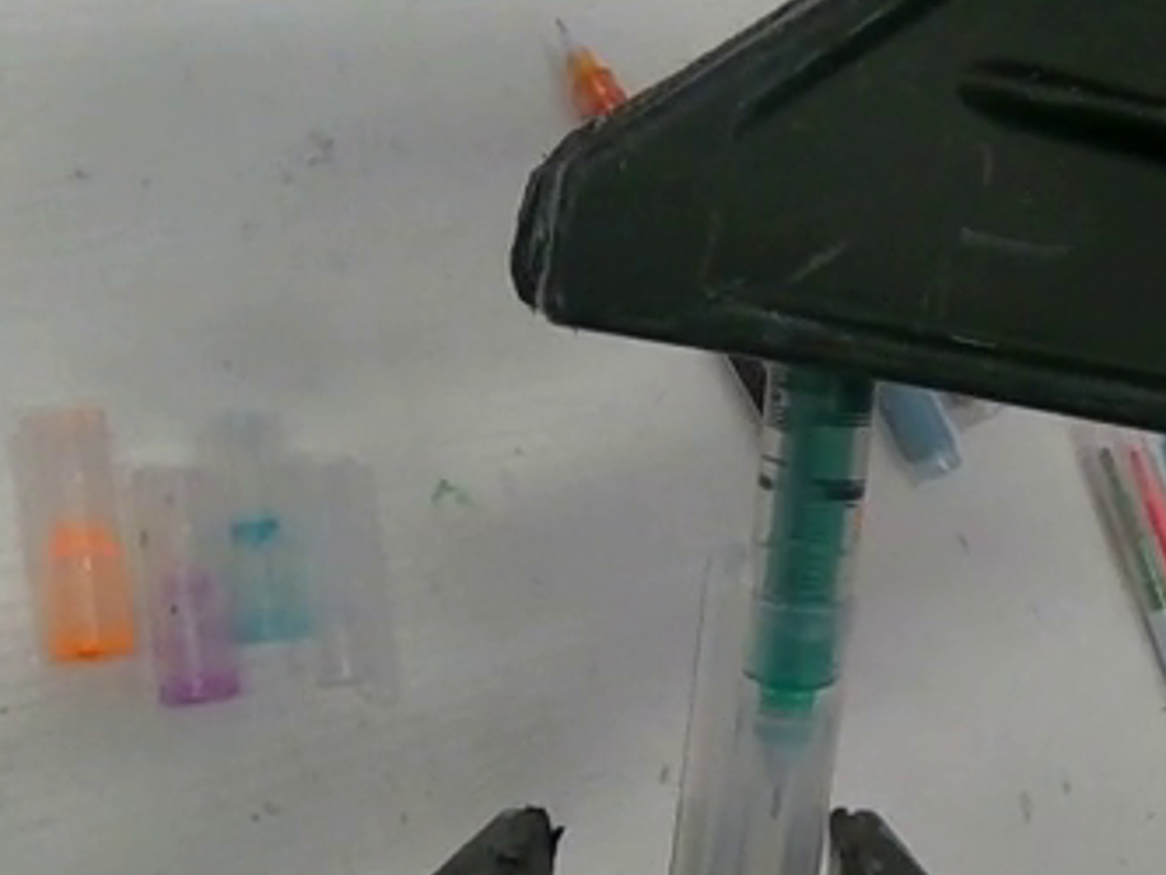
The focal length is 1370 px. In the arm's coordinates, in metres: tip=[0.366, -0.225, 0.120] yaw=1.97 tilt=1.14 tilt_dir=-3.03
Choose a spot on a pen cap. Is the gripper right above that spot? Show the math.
Pen cap: at (61, 449)
Going straight down, the gripper lands at: (696, 828)
Gap right in the picture ≈ -0.056 m
Gap up in the picture ≈ 0.063 m
Picture right, in the arm's axes = (cos(yaw), sin(yaw)) = (cos(1.97), sin(1.97)) = (-0.389, 0.921)
Picture up, in the arm's axes = (-sin(yaw), cos(yaw)) = (-0.921, -0.389)
Move = gap right × picture right + gap up × picture up = -0.056 × (-0.389, 0.921) + 0.063 × (-0.921, -0.389) = (-0.036, -0.076) m
Target = tip + move = (0.366, -0.225) + (-0.036, -0.076) = (0.330, -0.301) m
Length of the move = √((-0.036)² + (-0.076)²) = 0.084 m
Lined up (within 0.02 m)? 0.084 ≥ 0.02, so no
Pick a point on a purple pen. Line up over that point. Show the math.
Purple pen: at (176, 502)
Going straight down, the gripper lands at: (696, 828)
Gap right in the picture ≈ -0.038 m
Gap up in the picture ≈ 0.057 m
Picture right, in the arm's axes = (cos(yaw), sin(yaw)) = (cos(1.97), sin(1.97)) = (-0.389, 0.921)
Picture up, in the arm's axes = (-sin(yaw), cos(yaw)) = (-0.921, -0.389)
Move = gap right × picture right + gap up × picture up = -0.038 × (-0.389, 0.921) + 0.057 × (-0.921, -0.389) = (-0.038, -0.057) m
Target = tip + move = (0.366, -0.225) + (-0.038, -0.057) = (0.328, -0.282) m
Length of the move = √((-0.038)² + (-0.057)²) = 0.069 m
Lined up to begin with (within 0.02 m)? 0.069 ≥ 0.02, so no
